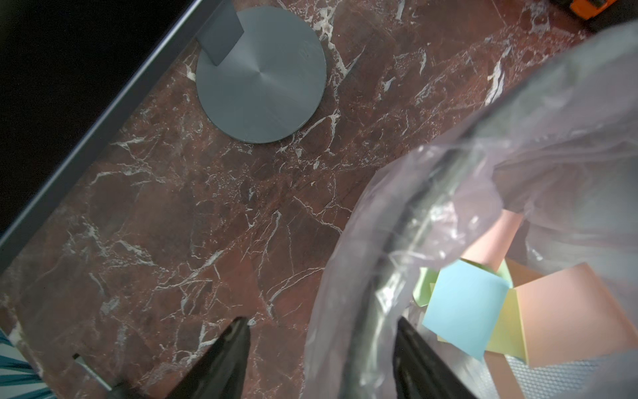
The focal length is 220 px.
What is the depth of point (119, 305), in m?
0.33
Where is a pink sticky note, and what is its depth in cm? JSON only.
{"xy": [486, 252], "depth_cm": 20.4}
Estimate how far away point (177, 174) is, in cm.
34.4
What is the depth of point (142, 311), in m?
0.33
